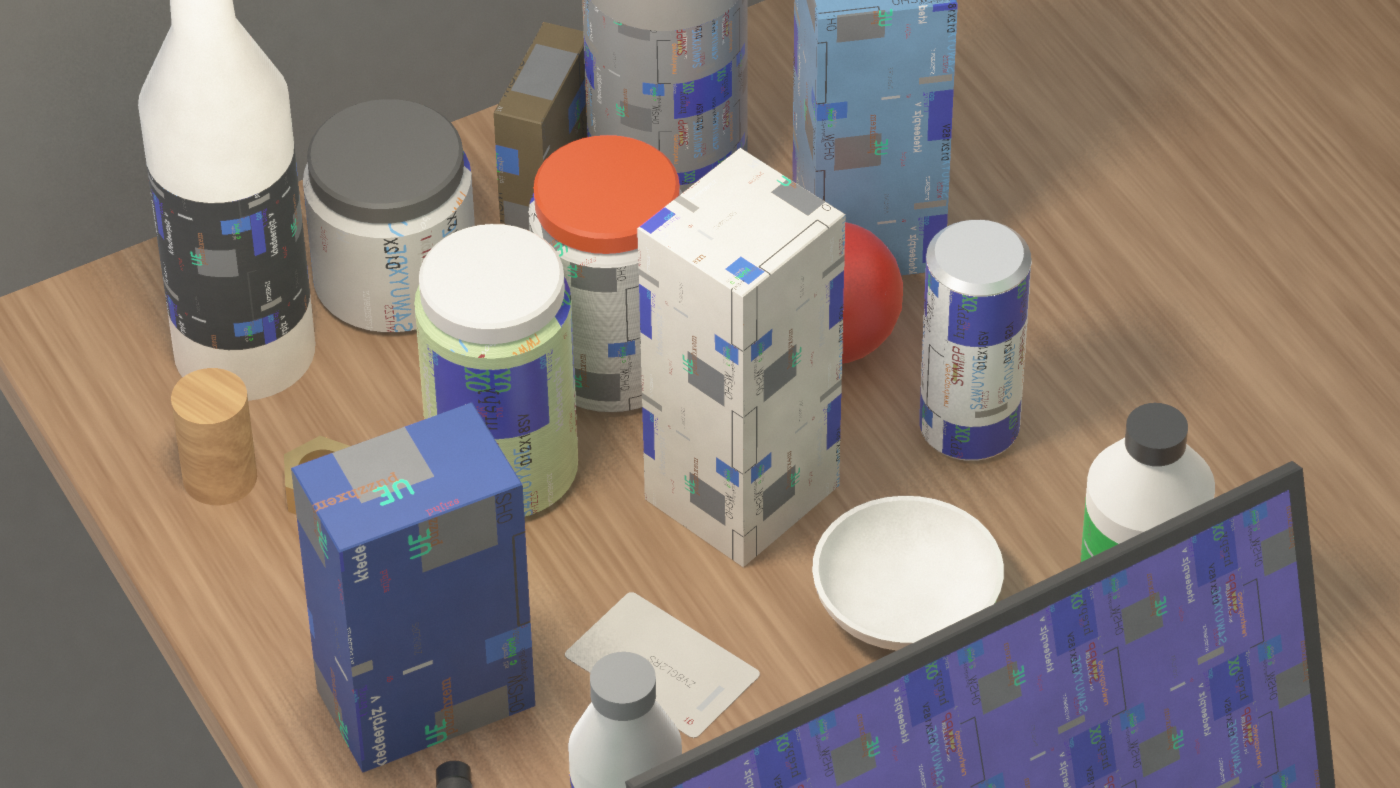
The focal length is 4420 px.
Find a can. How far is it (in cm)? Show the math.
Pixel: (974, 339)
Edges: (923, 338), (1025, 342)
Size in the image = √((1025 − 923)² + (342 − 338)²) = 102 px
Real size ≈ 5.2 cm
Distance = focal length × real size ÷ size in the image = 4420 × 5.2 ÷ 102 = 225.3 cm
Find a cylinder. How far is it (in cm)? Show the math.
Pixel: (214, 436)
Edges: (205, 368), (224, 504)
Size in the image = √((224 − 205)² + (504 − 368)²) = 137 px
Real size ≈ 7.4 cm
Distance = focal length × real size ÷ size in the image = 4420 × 7.4 ÷ 137 = 238.7 cm
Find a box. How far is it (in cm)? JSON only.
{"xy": [877, 115], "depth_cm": 231.3}
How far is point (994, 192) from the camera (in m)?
2.449
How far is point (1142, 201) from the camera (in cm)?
244.4
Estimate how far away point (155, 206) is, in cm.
227.0
